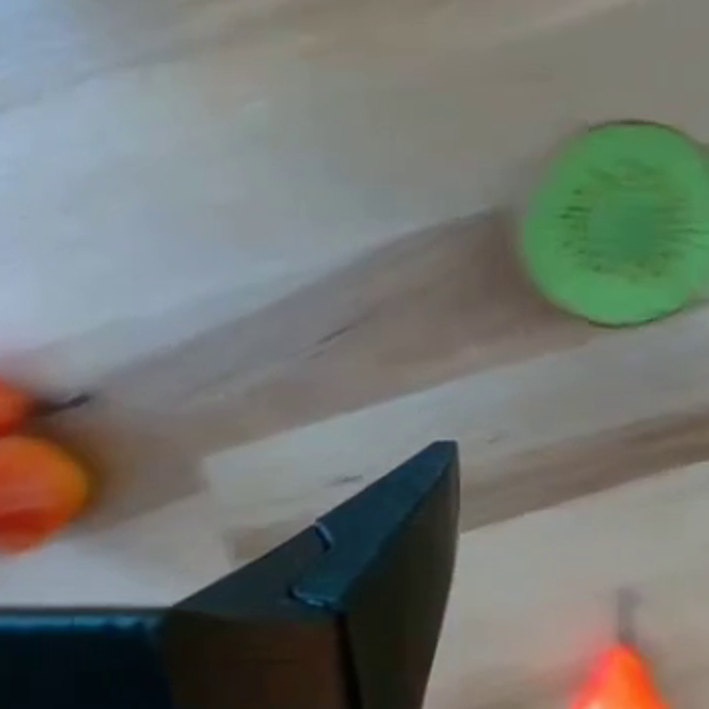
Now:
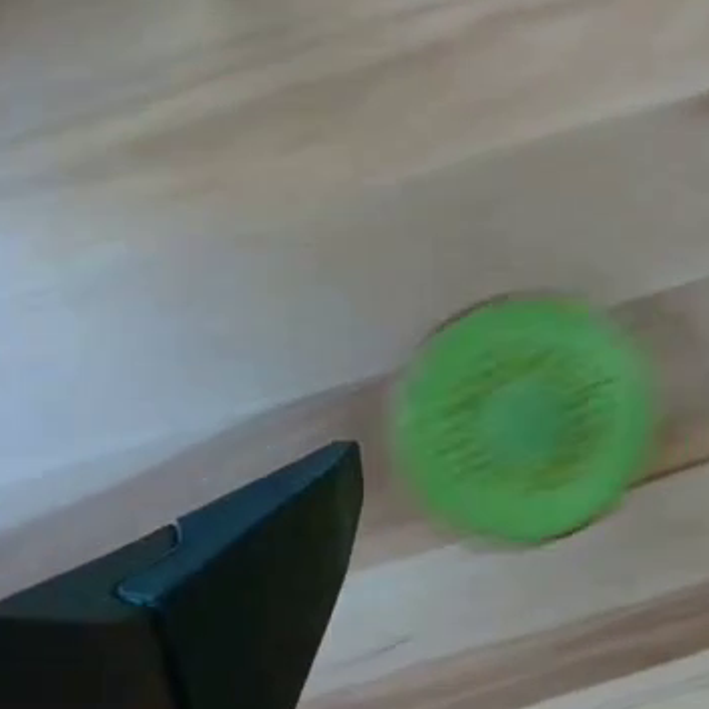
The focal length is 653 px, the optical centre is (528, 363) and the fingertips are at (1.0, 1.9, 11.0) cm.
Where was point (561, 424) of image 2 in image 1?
[657, 231]
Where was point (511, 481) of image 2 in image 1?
[617, 272]
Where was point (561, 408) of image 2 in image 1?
[658, 218]
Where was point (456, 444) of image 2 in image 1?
[574, 242]
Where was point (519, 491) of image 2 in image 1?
[622, 282]
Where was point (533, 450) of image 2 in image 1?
[634, 248]
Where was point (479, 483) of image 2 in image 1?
[591, 272]
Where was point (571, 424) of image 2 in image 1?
[665, 232]
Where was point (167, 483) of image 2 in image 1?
[321, 299]
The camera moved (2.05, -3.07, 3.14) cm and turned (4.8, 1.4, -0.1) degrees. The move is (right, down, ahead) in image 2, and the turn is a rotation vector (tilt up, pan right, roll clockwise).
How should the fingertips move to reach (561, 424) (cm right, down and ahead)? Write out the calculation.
In image 1: (657, 231)
Lens distortion: small
Without the rotation = (657, 231) rotated by (-4.8, -1.4, 0.1) degrees = (639, 288)
Parallax in y = 288 - 424 = -136 px
Pixels from centre = 288 - 363 = -75 px
Depth = (focal length * move down - pixels from centre * move ahead) / parallax = (653 * (-3.07) - (-75) * 3.14) / (-136) = (-2004.71 - (-235.5)) / (-136) = -1769.21 / (-136) = 13.0 cm
Right of the camera = (x - centre x) * depth / focal length = (561 - 528) * 13.0 / 653 = 0.7 cm
Down from the camera = (y - centre y) * depth / focal length = (424 - 363) * 13.0 / 653 = 1.2 cm
From the fingertips = (right, down, depth) - fingertips = (0.7, 1.2, 13.0) - (1.0, 1.9, 11.0) = (-0.3, -0.7, 2.0) cm
Is that point where the fingertips would close? no
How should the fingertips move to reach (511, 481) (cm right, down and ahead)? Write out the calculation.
In image 1: (617, 272)
Lens distortion: small
Without the rotation = (617, 272) rotated by (-4.8, -1.4, 0.1) degrees = (600, 328)
Parallax in y = 328 - 481 = -153 px
Pixels from centre = 328 - 363 = -35 px
Depth = (focal length * move down - pixels from centre * move ahead) / parallax = (653 * (-3.07) - (-35) * 3.14) / (-153) = (-2004.71 - (-109.9)) / (-153) = -1894.81 / (-153) = 12.4 cm
Right of the camera = (x - centre x) * depth / focal length = (511 - 528) * 12.4 / 653 = -0.3 cm
Down from the camera = (y - centre y) * depth / focal length = (481 - 363) * 12.4 / 653 = 2.2 cm
From the fingertips = (right, down, depth) - fingertips = (-0.3, 2.2, 12.4) - (1.0, 1.9, 11.0) = (-1.3, 0.3, 1.4) cm
Is that point where the fingertips would close? maybe
